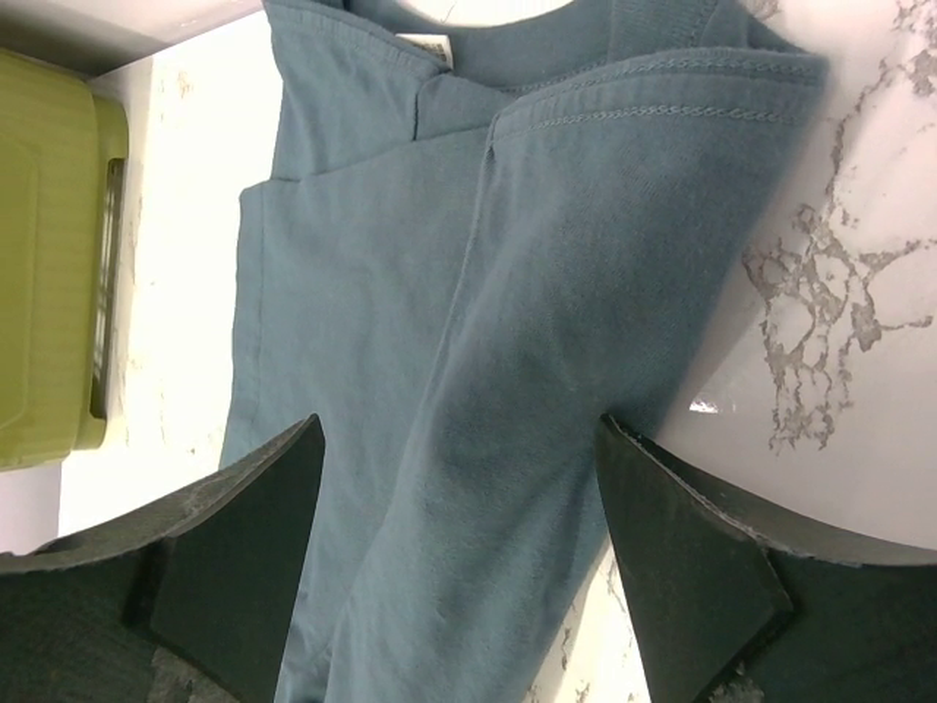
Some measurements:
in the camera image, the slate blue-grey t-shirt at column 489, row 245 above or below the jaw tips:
Above.
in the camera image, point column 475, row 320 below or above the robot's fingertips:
Above.
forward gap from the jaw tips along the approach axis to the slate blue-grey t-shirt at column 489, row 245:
49 mm.
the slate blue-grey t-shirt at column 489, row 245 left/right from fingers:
Right 9 mm.
